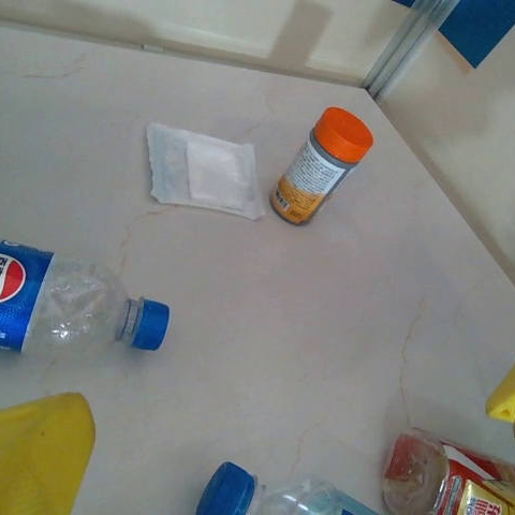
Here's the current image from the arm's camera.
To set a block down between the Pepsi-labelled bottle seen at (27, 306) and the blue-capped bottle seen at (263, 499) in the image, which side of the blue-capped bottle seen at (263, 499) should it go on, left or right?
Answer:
left
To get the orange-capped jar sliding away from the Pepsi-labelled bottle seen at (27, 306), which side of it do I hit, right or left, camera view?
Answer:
left
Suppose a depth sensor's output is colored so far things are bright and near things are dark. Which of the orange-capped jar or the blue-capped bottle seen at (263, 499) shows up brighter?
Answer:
the orange-capped jar
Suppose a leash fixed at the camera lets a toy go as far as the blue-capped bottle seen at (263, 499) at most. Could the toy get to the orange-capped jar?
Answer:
no
